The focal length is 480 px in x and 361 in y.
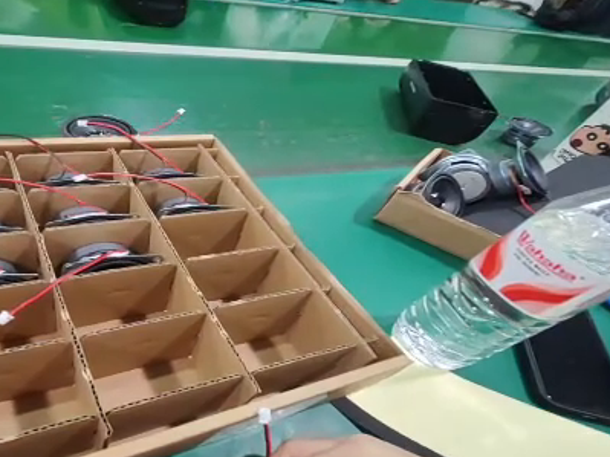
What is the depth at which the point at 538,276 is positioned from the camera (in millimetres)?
272

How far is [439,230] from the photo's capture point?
0.467m

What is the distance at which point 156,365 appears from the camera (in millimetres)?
277

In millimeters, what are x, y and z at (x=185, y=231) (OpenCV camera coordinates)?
(-85, 4, 323)

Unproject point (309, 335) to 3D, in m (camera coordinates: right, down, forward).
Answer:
(0.001, 0.093, 0.307)

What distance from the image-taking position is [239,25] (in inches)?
56.93

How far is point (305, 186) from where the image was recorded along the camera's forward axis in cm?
51.5

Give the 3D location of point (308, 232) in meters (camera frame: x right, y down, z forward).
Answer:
(-0.001, 0.008, 0.467)

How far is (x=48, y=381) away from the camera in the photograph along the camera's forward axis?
0.733 feet

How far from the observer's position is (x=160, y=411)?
198 millimetres

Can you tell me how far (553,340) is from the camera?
18.22 inches

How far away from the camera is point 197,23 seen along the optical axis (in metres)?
1.332
